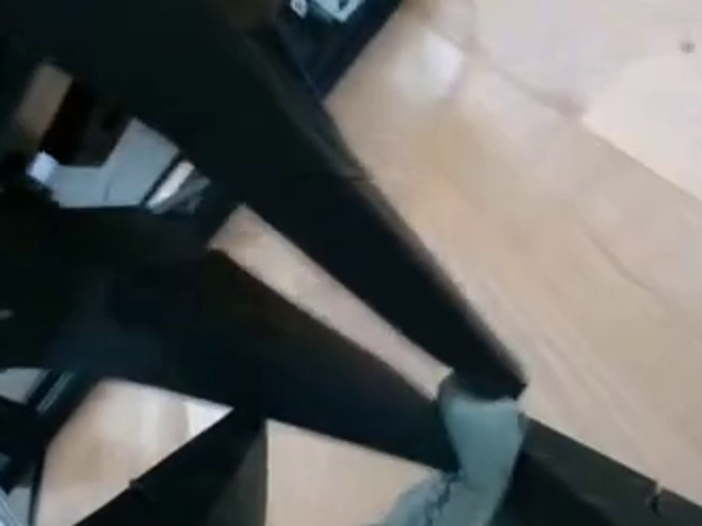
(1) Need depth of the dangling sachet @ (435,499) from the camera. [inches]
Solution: approximately 3.5 inches
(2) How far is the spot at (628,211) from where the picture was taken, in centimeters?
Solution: approximately 21.9 centimeters
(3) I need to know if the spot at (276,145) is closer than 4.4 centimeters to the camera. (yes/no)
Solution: no
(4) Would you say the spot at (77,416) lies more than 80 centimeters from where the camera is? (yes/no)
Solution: no
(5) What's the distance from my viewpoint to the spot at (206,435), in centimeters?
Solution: approximately 8.9 centimeters
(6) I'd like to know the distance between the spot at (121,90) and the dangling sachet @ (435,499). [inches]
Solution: approximately 2.5 inches
